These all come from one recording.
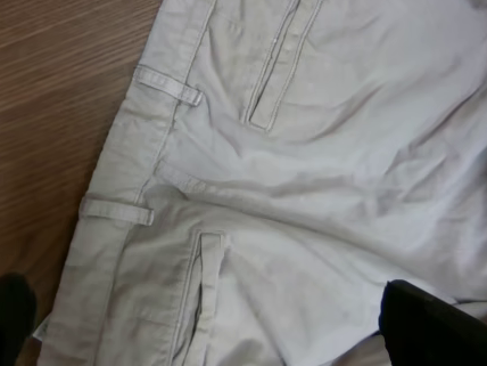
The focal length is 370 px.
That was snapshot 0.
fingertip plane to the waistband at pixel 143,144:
19.5 cm
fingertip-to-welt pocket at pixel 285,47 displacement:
6.5 cm right, 2.3 cm up, 24.4 cm forward
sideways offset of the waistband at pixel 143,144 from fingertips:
4.9 cm left
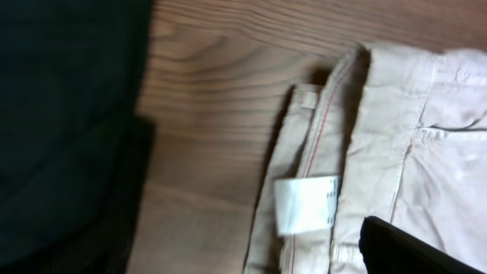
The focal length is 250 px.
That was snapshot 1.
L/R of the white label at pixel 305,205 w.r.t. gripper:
Right
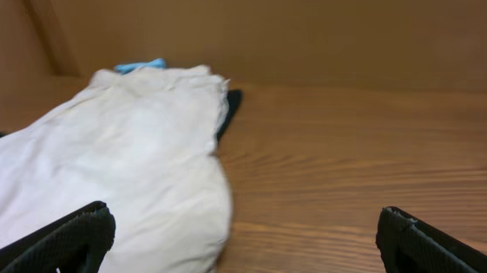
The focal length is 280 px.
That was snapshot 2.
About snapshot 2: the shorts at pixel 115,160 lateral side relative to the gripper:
Left
